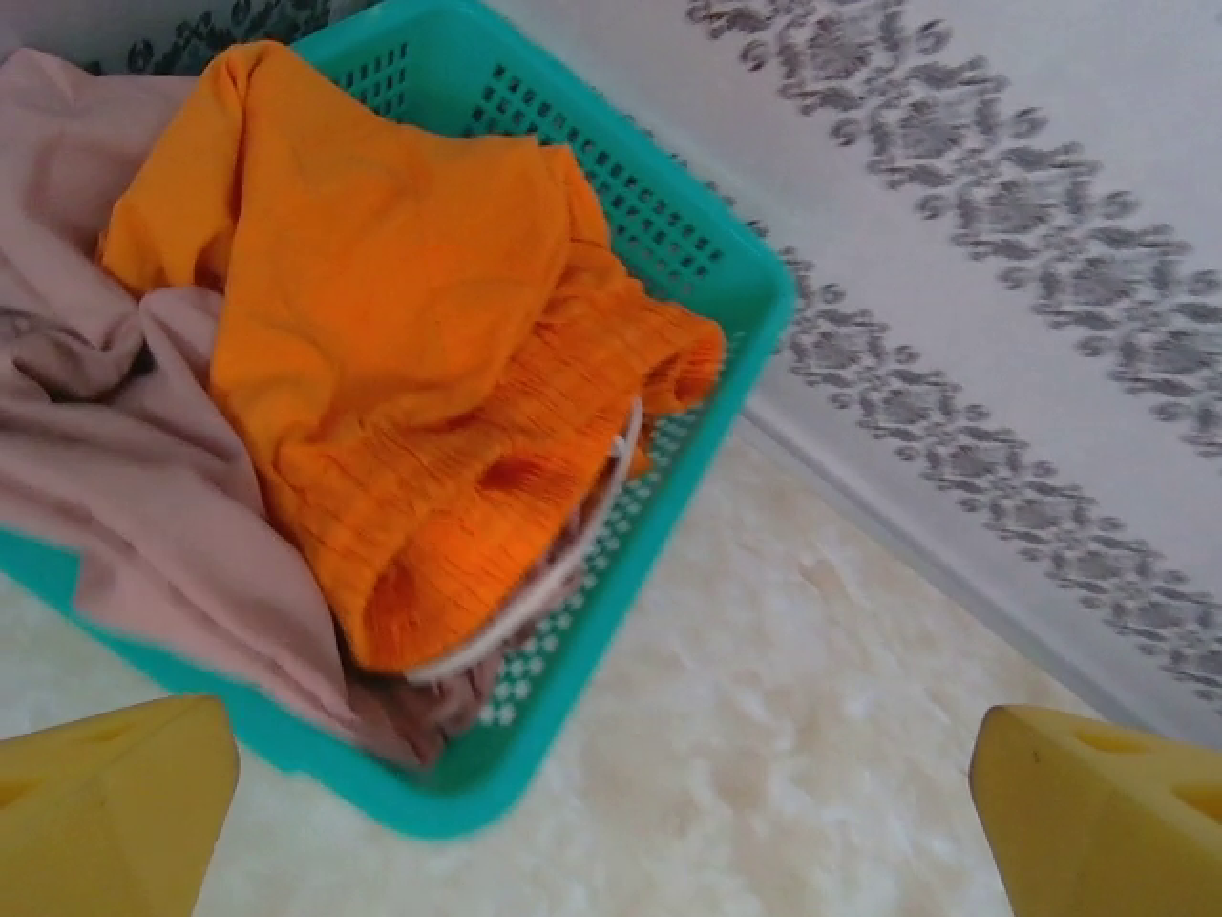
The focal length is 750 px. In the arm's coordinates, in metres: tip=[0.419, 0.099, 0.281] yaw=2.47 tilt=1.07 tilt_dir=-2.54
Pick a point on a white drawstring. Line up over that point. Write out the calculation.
White drawstring: pixel (516, 621)
Spot straight below the gripper: (286, 850)
Gap right in the picture ≈ 0.049 m
Gap up in the picture ≈ 0.071 m
Picture right, in the arm's axes = (cos(yaw), sin(yaw)) = (cos(2.47), sin(2.47)) = (-0.783, 0.622)
Picture up, in the arm's axes = (-sin(yaw), cos(yaw)) = (-0.622, -0.783)
Move = gap right * picture right + gap up * picture up = 0.049 * (-0.783, 0.622) + 0.071 * (-0.622, -0.783) = (-0.083, -0.025) m
Goal = tip + move = (0.419, 0.099) + (-0.083, -0.025) = (0.336, 0.074) m
Length of the move = sqrt((-0.083)^2 + (-0.025)^2) = 0.087 m
Already lined up (within 0.02 m)? 0.087 >= 0.02, so no
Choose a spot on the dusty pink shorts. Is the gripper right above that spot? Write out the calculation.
Dusty pink shorts: pixel (115, 478)
Spot straight below the gripper: (286, 850)
Gap right in the picture ≈ -0.080 m
Gap up in the picture ≈ 0.080 m
Picture right, in the arm's axes = (cos(yaw), sin(yaw)) = (cos(2.47), sin(2.47)) = (-0.783, 0.622)
Picture up, in the arm's axes = (-sin(yaw), cos(yaw)) = (-0.622, -0.783)
Move = gap right * picture right + gap up * picture up = -0.080 * (-0.783, 0.622) + 0.080 * (-0.622, -0.783) = (0.013, -0.112) m
Goal = tip + move = (0.419, 0.099) + (0.013, -0.112) = (0.432, -0.013) m
Length of the move = sqrt(0.013^2 + (-0.112)^2) = 0.113 m
Lined up (within 0.02 m)? 0.113 >= 0.02, so no
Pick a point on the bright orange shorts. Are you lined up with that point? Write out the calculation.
Bright orange shorts: pixel (421, 323)
Spot straight below the gripper: (286, 850)
Gap right in the picture ≈ -0.004 m
Gap up in the picture ≈ 0.178 m
Picture right, in the arm's axes = (cos(yaw), sin(yaw)) = (cos(2.47), sin(2.47)) = (-0.783, 0.622)
Picture up, in the arm's axes = (-sin(yaw), cos(yaw)) = (-0.622, -0.783)
Move = gap right * picture right + gap up * picture up = -0.004 * (-0.783, 0.622) + 0.178 * (-0.622, -0.783) = (-0.108, -0.142) m
Goal = tip + move = (0.419, 0.099) + (-0.108, -0.142) = (0.311, -0.043) m
Length of the move = sqrt((-0.108)^2 + (-0.142)^2) = 0.178 m
Lined up (within 0.02 m)? 0.178 >= 0.02, so no
